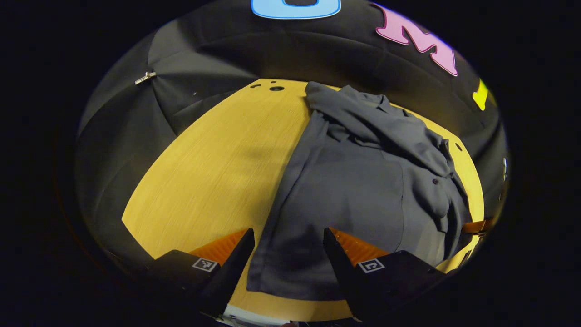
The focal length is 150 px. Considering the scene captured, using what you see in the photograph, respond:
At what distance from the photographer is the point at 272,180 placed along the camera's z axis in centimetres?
21.1

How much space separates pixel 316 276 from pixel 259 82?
698 millimetres

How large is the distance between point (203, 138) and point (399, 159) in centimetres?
41.2

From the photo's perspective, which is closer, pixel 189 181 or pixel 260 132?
pixel 189 181

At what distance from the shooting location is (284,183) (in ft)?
0.648

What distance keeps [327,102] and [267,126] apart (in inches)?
5.60

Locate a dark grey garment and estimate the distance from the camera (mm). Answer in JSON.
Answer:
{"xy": [358, 181], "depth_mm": 199}

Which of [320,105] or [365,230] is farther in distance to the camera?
[320,105]

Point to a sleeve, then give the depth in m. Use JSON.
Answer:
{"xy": [386, 122], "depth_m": 0.243}

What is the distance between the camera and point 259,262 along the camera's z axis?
0.132m

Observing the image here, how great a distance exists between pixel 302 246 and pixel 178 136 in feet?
1.276

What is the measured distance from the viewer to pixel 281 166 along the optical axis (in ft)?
0.746

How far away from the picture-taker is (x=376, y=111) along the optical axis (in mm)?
269

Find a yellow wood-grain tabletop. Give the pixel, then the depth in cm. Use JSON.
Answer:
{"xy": [218, 172], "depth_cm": 21.7}

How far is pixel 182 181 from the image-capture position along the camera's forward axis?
0.203 metres

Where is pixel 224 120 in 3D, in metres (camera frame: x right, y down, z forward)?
(-0.164, -0.132, 0.319)

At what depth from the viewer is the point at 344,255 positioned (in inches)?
3.27

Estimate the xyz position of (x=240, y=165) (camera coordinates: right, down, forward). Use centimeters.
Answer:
(-8.2, -0.4, 22.8)

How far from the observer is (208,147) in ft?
0.840

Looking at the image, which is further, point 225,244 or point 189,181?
point 189,181
